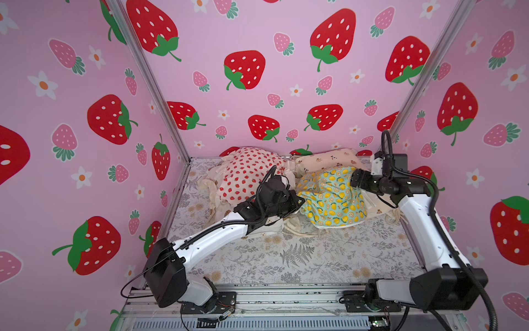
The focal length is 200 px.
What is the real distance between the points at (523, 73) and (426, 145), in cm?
37.6
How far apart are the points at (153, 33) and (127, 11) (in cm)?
9.2
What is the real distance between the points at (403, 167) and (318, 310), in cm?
58.7
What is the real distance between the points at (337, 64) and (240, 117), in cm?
52.7
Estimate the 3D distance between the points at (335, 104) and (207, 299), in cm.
99.0
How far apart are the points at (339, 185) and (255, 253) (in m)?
0.46
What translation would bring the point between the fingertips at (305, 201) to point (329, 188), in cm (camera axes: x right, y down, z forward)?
9.6, -4.6, 1.0
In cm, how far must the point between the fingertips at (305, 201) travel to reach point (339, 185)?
14.8
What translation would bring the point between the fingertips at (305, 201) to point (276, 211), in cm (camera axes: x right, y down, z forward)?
-10.9, 1.8, -11.7
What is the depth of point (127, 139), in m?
0.77
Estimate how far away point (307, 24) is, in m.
0.76
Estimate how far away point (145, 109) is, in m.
0.91
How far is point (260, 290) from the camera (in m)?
0.80
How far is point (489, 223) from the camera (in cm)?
62.3
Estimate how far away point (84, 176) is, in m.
0.59
